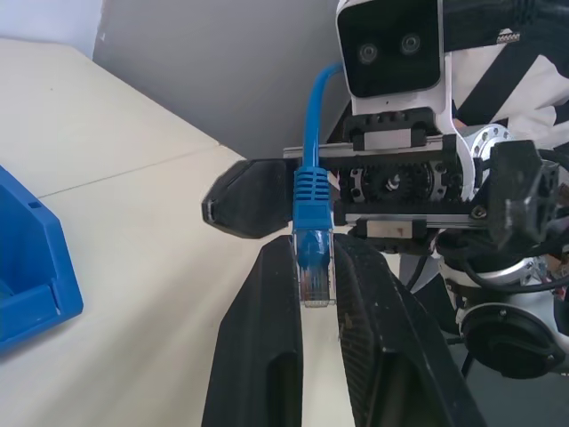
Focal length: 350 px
The z-distance from the camera to the surface at [84, 201] is 14.4in.
The z-distance from the camera to the surface at [459, 157] is 5.7in.
The z-distance from the camera to the surface at [178, 169] is 20.4in.
The z-distance from the camera to the surface at [88, 350] is 9.6in.
